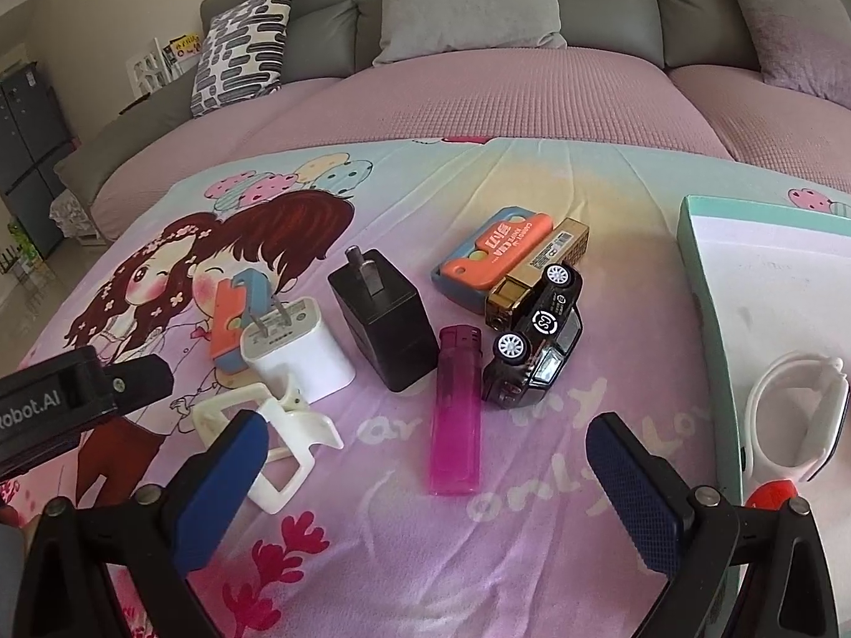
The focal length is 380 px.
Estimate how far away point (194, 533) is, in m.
0.061
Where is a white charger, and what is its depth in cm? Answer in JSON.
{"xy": [290, 340], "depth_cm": 15.7}
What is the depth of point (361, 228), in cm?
26.3
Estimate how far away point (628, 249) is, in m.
0.200
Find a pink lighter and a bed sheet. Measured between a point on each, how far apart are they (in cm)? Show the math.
Pink lighter: pixel (453, 473), depth ≈ 13.7 cm
Bed sheet: pixel (526, 574), depth ≈ 10.7 cm
Offset across the image ≈ 4.0 cm
Depth offset = 13.7 - 10.7 = 3.0 cm
Straight-line distance = √(offset across the image² + depth offset²) = √(4.0² + 3.0²) = 5.0 cm
